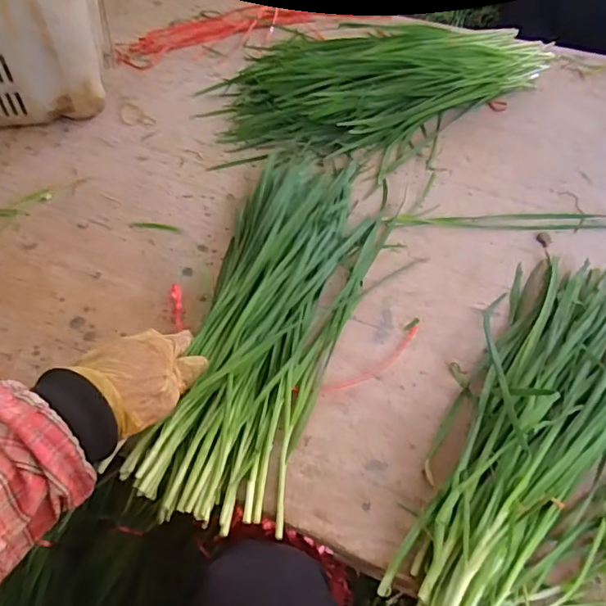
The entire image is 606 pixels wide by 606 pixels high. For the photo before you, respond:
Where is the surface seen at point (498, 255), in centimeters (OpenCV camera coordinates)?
(21.8, -5.3, 56.8)

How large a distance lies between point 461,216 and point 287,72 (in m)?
0.34

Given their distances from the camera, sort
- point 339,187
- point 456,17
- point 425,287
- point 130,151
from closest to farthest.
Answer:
point 425,287 → point 339,187 → point 130,151 → point 456,17

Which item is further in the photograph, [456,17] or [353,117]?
[456,17]

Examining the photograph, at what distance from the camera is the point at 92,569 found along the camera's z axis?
19.94 inches

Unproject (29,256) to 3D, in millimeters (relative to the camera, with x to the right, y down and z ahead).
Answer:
(-291, -49, 542)

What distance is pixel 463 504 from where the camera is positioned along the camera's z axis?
1.166ft

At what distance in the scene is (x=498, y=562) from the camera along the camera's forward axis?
1.109 ft

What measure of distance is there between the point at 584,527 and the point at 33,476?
0.38 m

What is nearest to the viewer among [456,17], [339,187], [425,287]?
[425,287]

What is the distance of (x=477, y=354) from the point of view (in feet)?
1.59

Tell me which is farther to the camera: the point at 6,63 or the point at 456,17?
the point at 456,17

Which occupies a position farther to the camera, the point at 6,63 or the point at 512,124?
the point at 512,124

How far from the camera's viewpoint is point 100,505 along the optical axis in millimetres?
542

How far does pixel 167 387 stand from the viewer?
36.8 centimetres

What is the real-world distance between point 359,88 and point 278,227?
0.999ft

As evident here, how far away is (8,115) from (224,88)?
0.29 m

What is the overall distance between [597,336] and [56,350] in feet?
1.66

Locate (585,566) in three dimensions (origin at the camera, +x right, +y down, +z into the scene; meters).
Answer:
(0.203, 0.189, 0.366)

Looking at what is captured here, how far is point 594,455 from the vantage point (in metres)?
0.41

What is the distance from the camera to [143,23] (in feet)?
2.89

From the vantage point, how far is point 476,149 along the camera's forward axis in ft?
2.28

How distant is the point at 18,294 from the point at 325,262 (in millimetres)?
309
